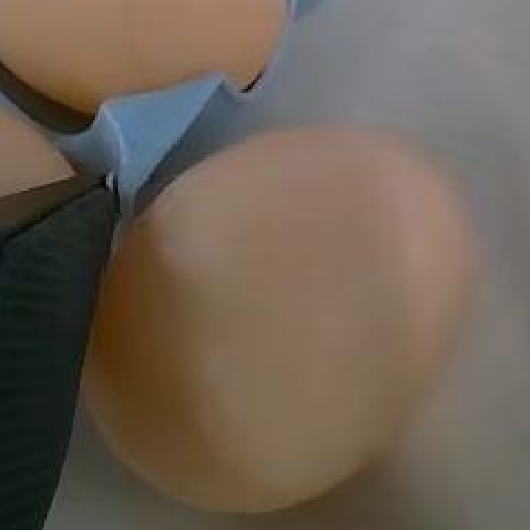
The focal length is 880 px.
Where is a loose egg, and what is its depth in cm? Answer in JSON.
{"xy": [273, 307], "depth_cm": 9.1}
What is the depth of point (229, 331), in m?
0.090
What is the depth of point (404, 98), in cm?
16.4
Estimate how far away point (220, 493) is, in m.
0.091
